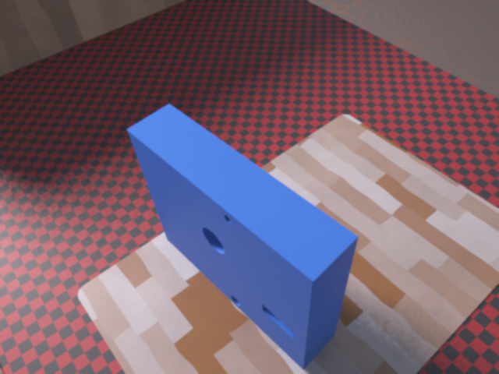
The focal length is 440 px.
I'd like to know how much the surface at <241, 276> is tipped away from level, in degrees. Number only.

90

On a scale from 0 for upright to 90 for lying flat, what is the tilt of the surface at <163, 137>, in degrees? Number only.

90

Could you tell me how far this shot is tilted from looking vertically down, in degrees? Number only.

40

